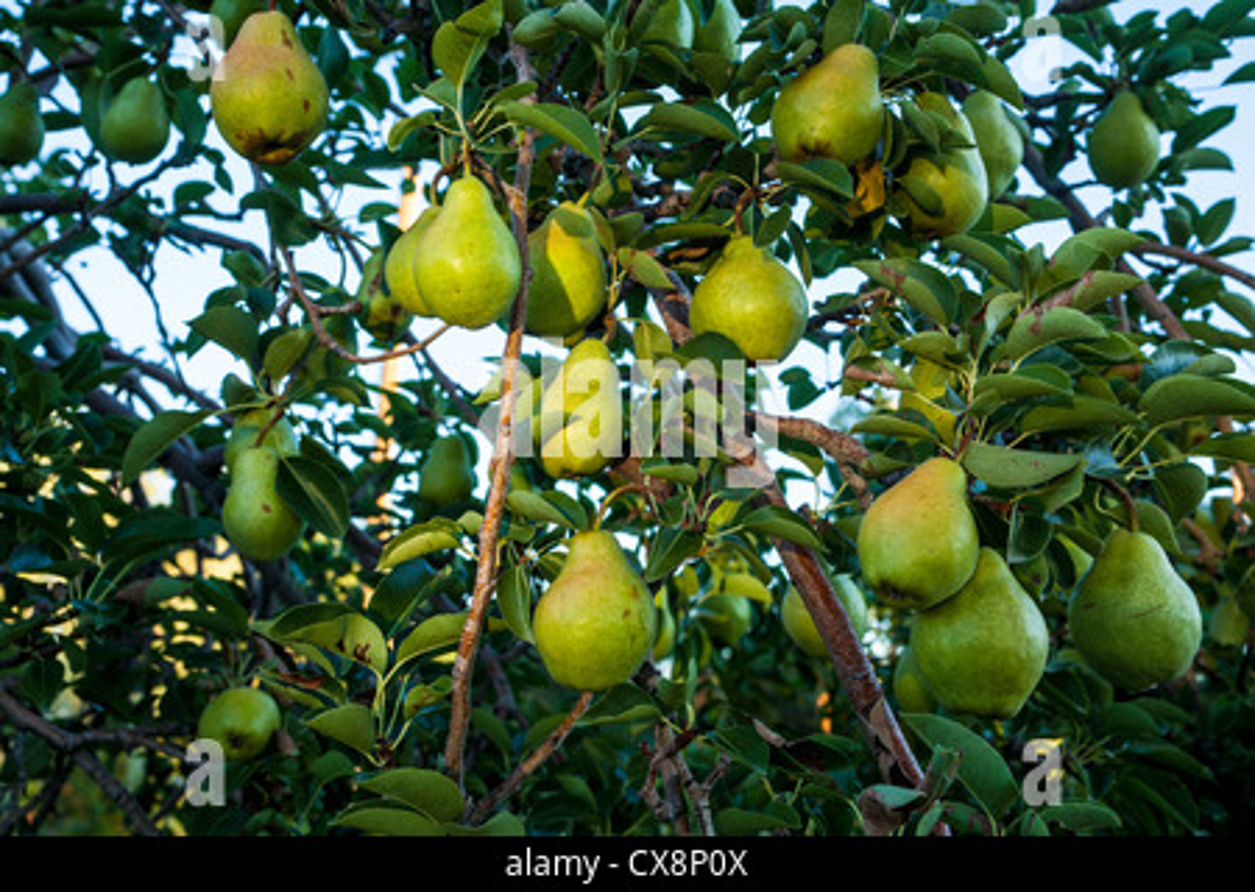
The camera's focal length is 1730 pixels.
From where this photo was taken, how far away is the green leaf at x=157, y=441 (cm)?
112.1
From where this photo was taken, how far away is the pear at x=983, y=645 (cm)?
94.2
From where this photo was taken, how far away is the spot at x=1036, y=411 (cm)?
95.9
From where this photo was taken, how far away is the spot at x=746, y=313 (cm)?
99.8
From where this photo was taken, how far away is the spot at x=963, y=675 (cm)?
94.7
